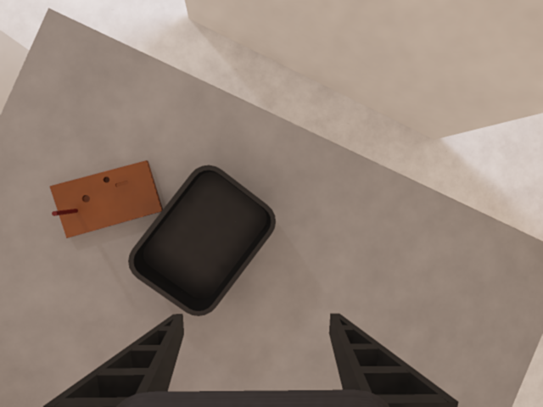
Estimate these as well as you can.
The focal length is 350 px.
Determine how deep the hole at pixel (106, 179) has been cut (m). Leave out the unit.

0.008

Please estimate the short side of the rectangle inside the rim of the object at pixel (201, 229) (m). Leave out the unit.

0.114

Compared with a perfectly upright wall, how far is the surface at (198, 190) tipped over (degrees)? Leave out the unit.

90

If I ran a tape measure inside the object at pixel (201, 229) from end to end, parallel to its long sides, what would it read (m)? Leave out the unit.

0.157

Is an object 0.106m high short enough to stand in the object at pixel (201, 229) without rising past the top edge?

Nope

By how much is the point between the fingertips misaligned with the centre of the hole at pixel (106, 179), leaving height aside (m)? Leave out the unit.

0.190

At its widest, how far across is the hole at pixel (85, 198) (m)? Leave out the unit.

0.010

